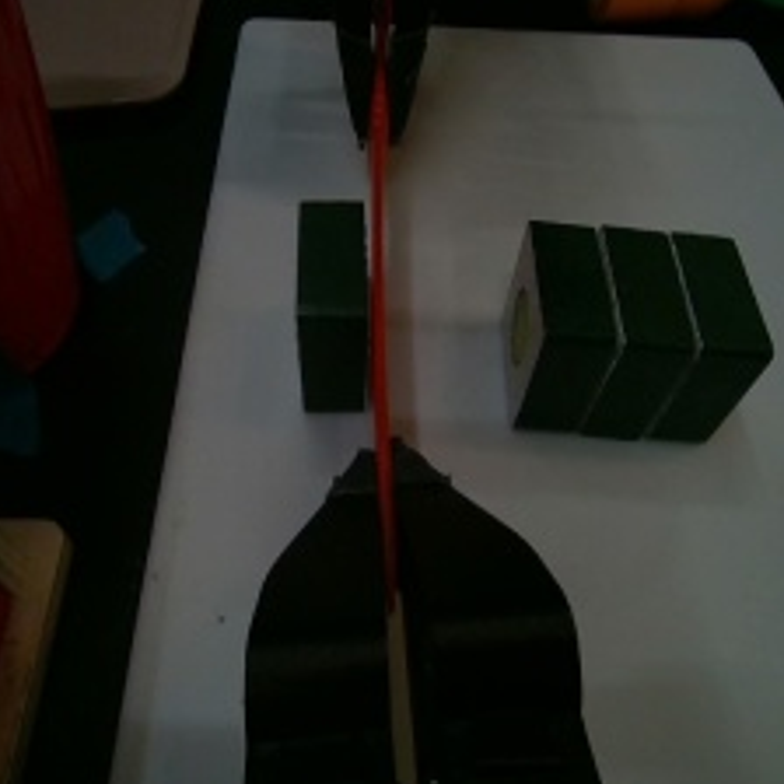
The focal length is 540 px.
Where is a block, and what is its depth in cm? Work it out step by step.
Pixel: (330, 278)
Endpoints: (299, 308), (365, 308)
Span in pixels = 365 - 299 = 66 px
True span ~ 1.9 cm
Distance from the camera = focal length * true span / span in pixels = 540 * 1.9 / 66 = 15.5 cm
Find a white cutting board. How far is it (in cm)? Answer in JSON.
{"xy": [687, 572], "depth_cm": 16.7}
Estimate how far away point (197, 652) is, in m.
0.154
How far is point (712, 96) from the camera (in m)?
0.286
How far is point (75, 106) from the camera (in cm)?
26.4
